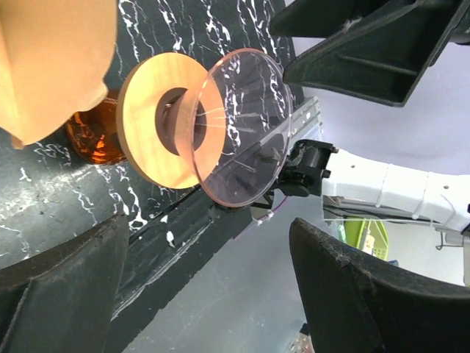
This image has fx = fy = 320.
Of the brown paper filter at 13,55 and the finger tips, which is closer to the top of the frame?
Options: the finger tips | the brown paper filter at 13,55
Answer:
the brown paper filter at 13,55
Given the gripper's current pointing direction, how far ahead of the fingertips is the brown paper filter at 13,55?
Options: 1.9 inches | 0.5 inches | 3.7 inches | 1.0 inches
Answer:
3.7 inches
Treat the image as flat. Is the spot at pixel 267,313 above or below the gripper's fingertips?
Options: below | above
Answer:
below
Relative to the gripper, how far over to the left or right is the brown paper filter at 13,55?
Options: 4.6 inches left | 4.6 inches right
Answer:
4.6 inches left
